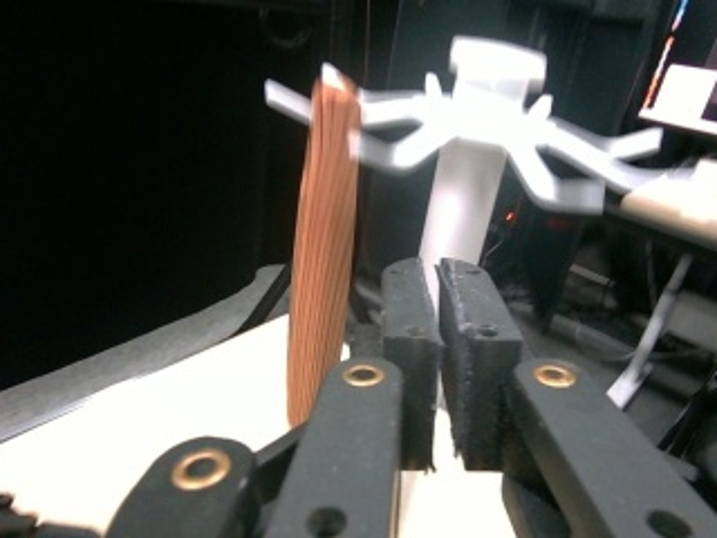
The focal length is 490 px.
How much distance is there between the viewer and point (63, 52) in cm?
110.7

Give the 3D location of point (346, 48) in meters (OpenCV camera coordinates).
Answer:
(-0.034, -0.648, 1.431)

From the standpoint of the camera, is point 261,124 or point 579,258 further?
point 579,258

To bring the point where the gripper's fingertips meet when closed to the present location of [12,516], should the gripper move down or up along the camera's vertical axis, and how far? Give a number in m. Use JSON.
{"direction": "down", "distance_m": 0.150}

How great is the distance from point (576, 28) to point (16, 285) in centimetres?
192.3

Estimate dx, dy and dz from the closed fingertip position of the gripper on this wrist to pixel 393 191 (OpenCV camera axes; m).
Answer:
(0.116, -0.292, 1.690)

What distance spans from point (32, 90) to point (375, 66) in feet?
2.974

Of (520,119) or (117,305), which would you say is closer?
(520,119)

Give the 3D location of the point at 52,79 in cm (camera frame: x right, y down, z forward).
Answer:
(-67.5, -42.0, 111.5)

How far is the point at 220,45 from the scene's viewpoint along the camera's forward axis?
53.31 inches

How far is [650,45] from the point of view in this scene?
52.15 inches

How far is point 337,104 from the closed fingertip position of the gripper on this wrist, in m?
0.056

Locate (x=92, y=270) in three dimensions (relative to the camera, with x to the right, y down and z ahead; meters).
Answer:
(-0.719, 0.003, 1.368)

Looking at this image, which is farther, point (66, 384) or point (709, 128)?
point (66, 384)

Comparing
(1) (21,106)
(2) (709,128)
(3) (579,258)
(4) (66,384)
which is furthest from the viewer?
(3) (579,258)

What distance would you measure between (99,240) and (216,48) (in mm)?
610

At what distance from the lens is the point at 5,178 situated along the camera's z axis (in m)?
1.130

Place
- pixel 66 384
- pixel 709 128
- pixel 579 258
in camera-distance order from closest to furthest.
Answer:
pixel 709 128
pixel 66 384
pixel 579 258

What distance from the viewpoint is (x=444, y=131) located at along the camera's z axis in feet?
0.411

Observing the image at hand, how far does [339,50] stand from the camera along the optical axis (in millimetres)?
1417

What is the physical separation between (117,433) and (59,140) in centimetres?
90.4

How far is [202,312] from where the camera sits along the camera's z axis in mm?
1738

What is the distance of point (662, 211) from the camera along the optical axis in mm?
1012

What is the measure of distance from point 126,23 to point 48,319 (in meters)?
0.779

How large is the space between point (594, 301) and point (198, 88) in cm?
178.6

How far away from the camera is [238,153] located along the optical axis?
5.085 feet

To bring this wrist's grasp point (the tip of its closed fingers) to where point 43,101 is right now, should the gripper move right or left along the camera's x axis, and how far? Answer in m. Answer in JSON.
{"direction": "left", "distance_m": 0.712}
